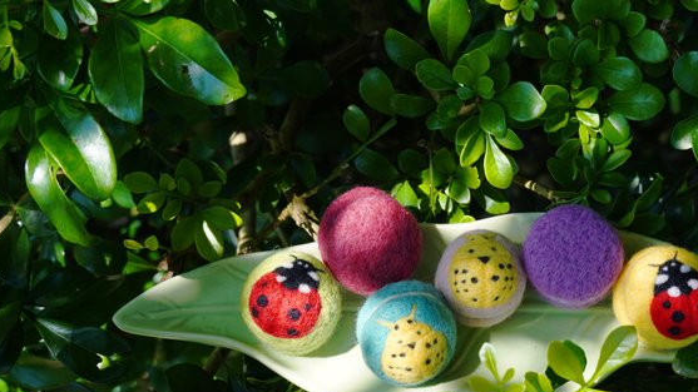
Along the camera's viewing axis, the leaf-shaped ceramic dish is 0.461 meters out.
The picture puts the maroon felt ball at 369,239 at a depth of 0.445 meters.
In this image, the depth of the felt ball at 667,297 is roughly 0.430 meters.
The teal spotted felt ball at 406,333 sits 0.433 meters from the camera.
